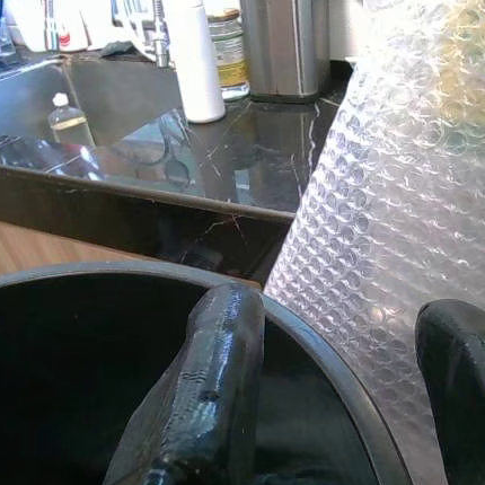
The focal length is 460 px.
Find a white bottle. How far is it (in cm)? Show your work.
Pixel: (186, 19)
Edges: (175, 63), (215, 56)
Span in pixels = √((215 - 175)² + (63 - 56)²) = 41 px
Real span ≈ 5.5 cm
Distance from the camera = focal length × real span / span in pixels = 460 × 5.5 / 41 = 61.7 cm
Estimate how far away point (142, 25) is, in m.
0.909
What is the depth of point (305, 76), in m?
0.676
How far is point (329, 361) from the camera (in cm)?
16.8
